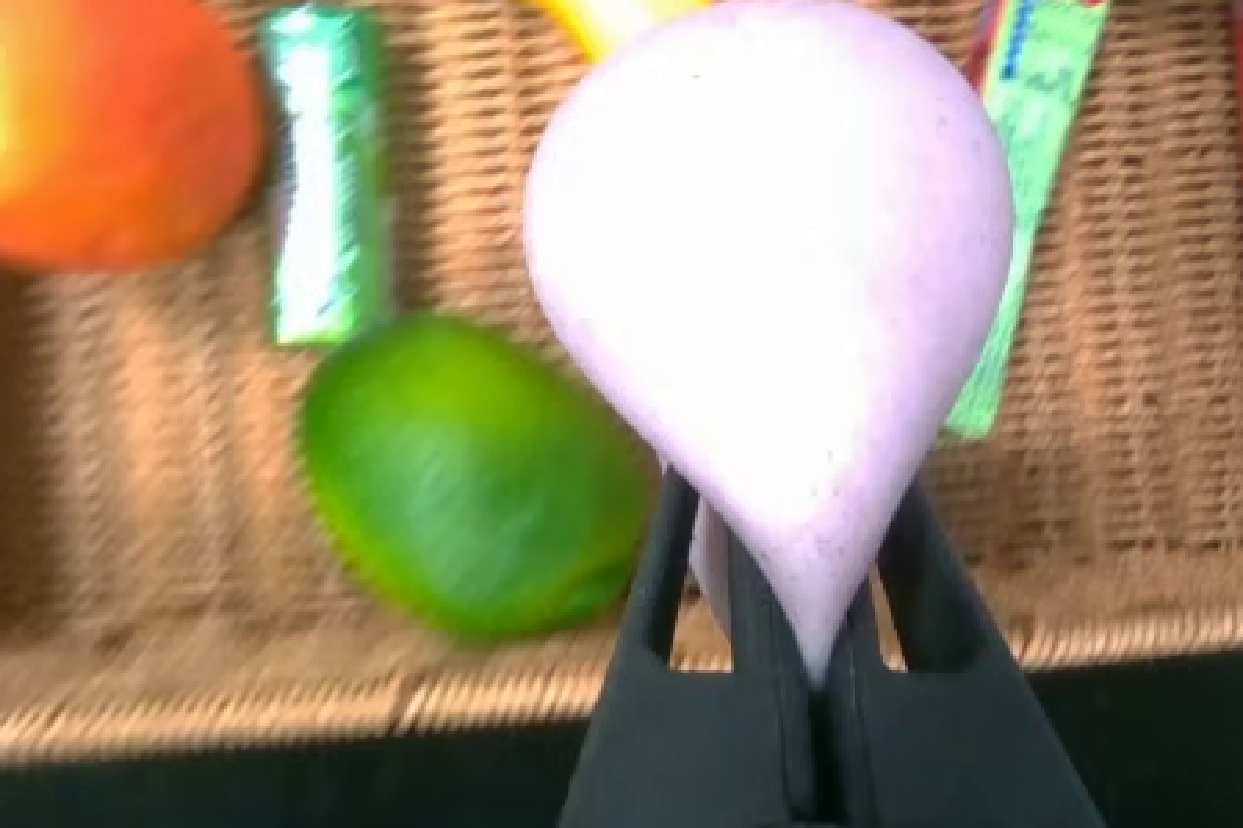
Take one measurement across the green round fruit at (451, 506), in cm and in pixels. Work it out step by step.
Real size ≈ 5.8 cm
Edge pixels: (390, 599), (545, 367)
Size in the image = √((545 - 390)² + (599 - 367)²) = 279 px
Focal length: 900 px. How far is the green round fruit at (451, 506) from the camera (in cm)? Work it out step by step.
Depth = focal length × real size / size in the image = 900 × 5.8 / 279 = 18.7 cm
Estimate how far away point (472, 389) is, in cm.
18.2
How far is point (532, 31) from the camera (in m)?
0.244
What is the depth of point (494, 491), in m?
0.178
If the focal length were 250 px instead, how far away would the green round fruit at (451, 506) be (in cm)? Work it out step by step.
Depth = focal length × real size / size in the image = 250 × 5.8 / 279 = 5.2 cm
